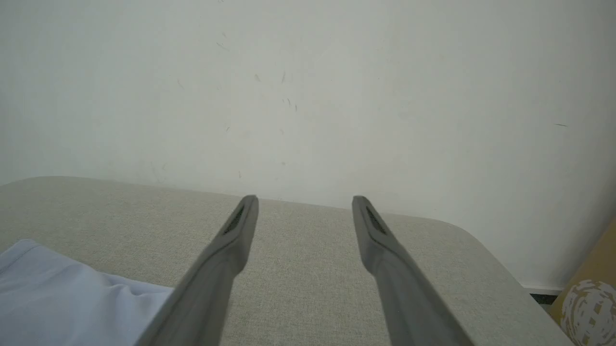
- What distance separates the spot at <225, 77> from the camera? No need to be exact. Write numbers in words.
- Fifty-six centimetres.
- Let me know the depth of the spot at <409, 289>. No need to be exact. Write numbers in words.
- Six centimetres.
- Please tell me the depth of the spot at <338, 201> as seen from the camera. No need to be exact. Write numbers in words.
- Sixty-seven centimetres.
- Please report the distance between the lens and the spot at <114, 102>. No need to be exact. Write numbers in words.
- Sixty-two centimetres.
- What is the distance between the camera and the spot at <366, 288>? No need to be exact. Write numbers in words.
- Thirty-one centimetres.
